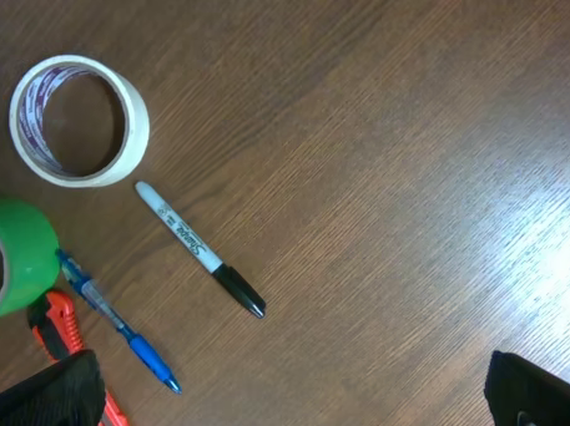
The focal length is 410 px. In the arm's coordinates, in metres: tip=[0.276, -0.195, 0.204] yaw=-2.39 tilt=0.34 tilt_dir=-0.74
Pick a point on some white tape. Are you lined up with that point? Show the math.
White tape: pixel (65, 67)
Spot straight below the gripper: (308, 244)
Error right in the picture: about -0.171 m
Error up in the picture: about 0.127 m
Picture right, in the arm's axes = (cos(yaw), sin(yaw)) = (cos(-2.39), sin(-2.39)) = (-0.731, -0.683)
Picture up, in the arm's axes = (-sin(yaw), cos(yaw)) = (0.683, -0.731)
Move = error right * picture right + error up * picture up = -0.171 * (-0.731, -0.683) + 0.127 * (0.683, -0.731) = (0.212, 0.024) m
Target = tip + move = (0.276, -0.195) + (0.212, 0.024) = (0.488, -0.171) m
Length of the move = sqrt(0.212^2 + 0.024^2) = 0.213 m
Lined up (within 0.02 m)? 0.213 >= 0.02, so no
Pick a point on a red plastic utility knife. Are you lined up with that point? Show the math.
Red plastic utility knife: pixel (50, 312)
Spot straight below the gripper: (308, 244)
Error right in the picture: about -0.198 m
Error up in the picture: about -0.054 m
Picture right, in the arm's axes = (cos(yaw), sin(yaw)) = (cos(-2.39), sin(-2.39)) = (-0.731, -0.683)
Picture up, in the arm's axes = (-sin(yaw), cos(yaw)) = (0.683, -0.731)
Move = error right * picture right + error up * picture up = -0.198 * (-0.731, -0.683) + (-0.054) * (0.683, -0.731) = (0.108, 0.175) m
Target = tip + move = (0.276, -0.195) + (0.108, 0.175) = (0.384, -0.020) m
Length of the move = sqrt(0.108^2 + 0.175^2) = 0.206 m
Lined up (within 0.02 m)? 0.206 >= 0.02, so no
